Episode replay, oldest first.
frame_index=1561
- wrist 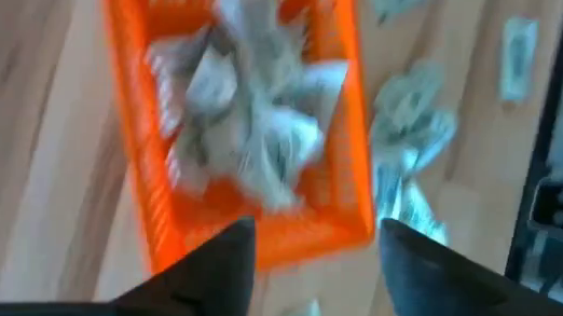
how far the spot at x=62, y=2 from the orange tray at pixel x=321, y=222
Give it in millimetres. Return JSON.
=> {"value_mm": 180}
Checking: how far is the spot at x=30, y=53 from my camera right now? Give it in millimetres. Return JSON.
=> {"value_mm": 180}
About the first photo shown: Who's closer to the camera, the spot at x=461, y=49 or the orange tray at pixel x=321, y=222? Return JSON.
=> {"value": "orange tray at pixel x=321, y=222"}
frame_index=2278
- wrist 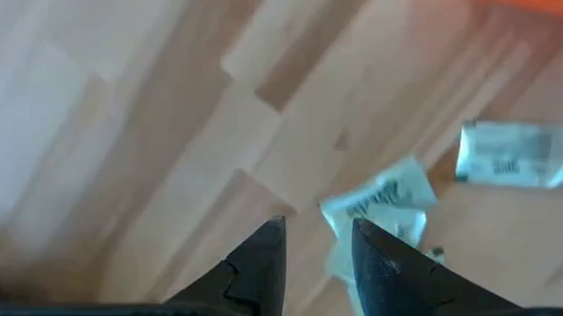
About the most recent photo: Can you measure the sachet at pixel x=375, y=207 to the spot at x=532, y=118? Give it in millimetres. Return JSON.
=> {"value_mm": 101}
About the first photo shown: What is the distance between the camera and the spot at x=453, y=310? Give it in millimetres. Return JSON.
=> {"value_mm": 67}
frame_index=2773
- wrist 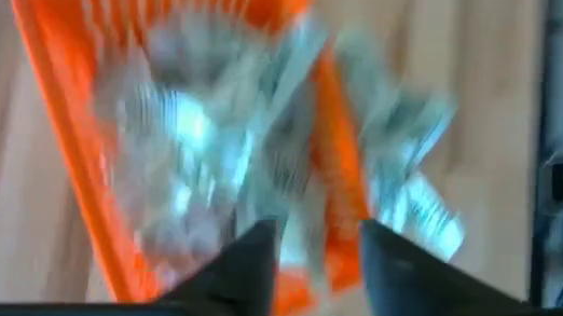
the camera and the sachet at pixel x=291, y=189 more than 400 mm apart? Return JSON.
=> {"value": false}
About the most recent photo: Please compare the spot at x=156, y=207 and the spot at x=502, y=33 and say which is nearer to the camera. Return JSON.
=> {"value": "spot at x=156, y=207"}
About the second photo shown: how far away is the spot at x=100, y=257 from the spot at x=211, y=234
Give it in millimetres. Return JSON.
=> {"value_mm": 76}
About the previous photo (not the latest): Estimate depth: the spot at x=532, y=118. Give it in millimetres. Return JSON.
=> {"value_mm": 192}
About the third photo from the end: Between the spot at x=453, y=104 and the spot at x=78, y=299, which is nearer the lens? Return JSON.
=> {"value": "spot at x=78, y=299"}
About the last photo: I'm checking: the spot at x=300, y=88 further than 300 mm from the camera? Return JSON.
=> {"value": false}
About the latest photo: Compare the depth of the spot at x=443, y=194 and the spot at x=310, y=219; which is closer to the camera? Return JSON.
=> {"value": "spot at x=310, y=219"}
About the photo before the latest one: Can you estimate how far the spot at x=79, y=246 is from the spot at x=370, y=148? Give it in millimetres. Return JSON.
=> {"value_mm": 195}
